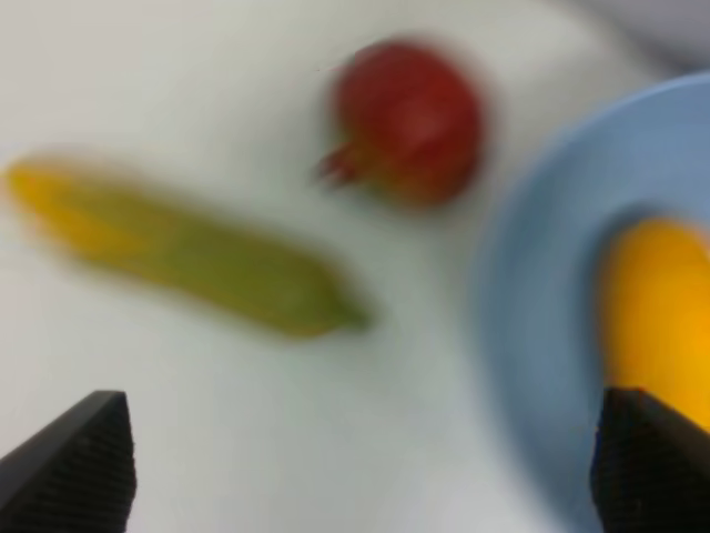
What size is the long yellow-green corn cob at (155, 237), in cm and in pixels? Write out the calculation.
True span ≈ 16.9 cm
Edge pixels: (10, 182), (364, 317)
Apparent span = √((364 − 10)² + (317 − 182)²) = 379 px
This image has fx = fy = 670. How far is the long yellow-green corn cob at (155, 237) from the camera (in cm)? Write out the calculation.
Depth = focal length × true span / apparent span = 670 × 16.9 / 379 = 29.9 cm
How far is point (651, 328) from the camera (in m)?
0.256
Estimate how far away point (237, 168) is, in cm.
33.0
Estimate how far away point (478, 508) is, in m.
0.290
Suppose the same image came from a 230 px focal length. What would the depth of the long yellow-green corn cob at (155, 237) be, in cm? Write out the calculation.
Depth = focal length × true span / apparent span = 230 × 16.9 / 379 = 10.3 cm
